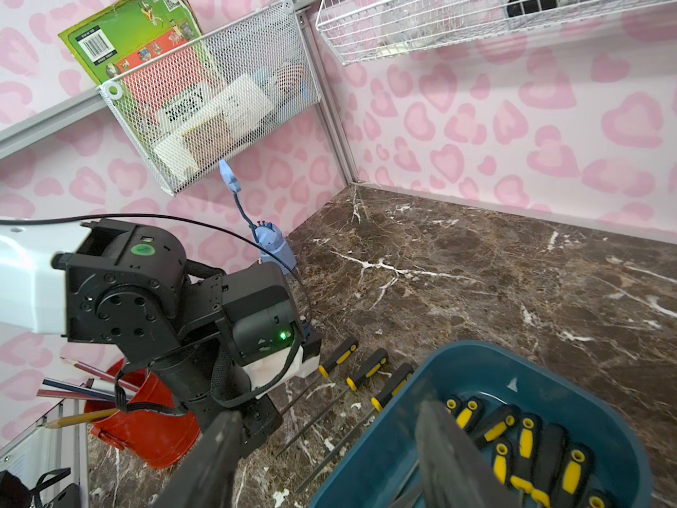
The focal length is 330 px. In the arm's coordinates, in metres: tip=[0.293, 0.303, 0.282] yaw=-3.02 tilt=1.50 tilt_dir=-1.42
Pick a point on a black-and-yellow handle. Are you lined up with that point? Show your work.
Black-and-yellow handle: at (376, 359)
Spot straight below the gripper: below the image
Offset right in the image ≈ -0.024 m
Offset up in the image ≈ 0.229 m
Image right, in the arm's axes = (cos(yaw), sin(yaw)) = (cos(-3.02), sin(-3.02)) = (-0.993, -0.121)
Image up, in the arm's axes = (-sin(yaw), cos(yaw)) = (0.121, -0.993)
Move = offset right × image right + offset up × image up = -0.024 × (-0.993, -0.121) + 0.229 × (0.121, -0.993) = (0.052, -0.224) m
Goal = tip + move = (0.293, 0.303) + (0.052, -0.224) = (0.345, 0.079) m
Distance to move = √(0.052² + (-0.224)²) = 0.230 m
Lined up (within 0.02 m)? 0.230 ≥ 0.02, so no
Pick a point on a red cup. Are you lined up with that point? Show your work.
Red cup: at (159, 436)
Spot straight below the gripper: below the image
Offset right in the image ≈ -0.307 m
Offset up in the image ≈ 0.180 m
Image right, in the arm's axes = (cos(yaw), sin(yaw)) = (cos(-3.02), sin(-3.02)) = (-0.993, -0.121)
Image up, in the arm's axes = (-sin(yaw), cos(yaw)) = (0.121, -0.993)
Move = offset right × image right + offset up × image up = -0.307 × (-0.993, -0.121) + 0.180 × (0.121, -0.993) = (0.327, -0.142) m
Goal = tip + move = (0.293, 0.303) + (0.327, -0.142) = (0.620, 0.161) m
Distance to move = √(0.327² + (-0.142)²) = 0.357 m
Lined up (within 0.02 m)? 0.357 ≥ 0.02, so no
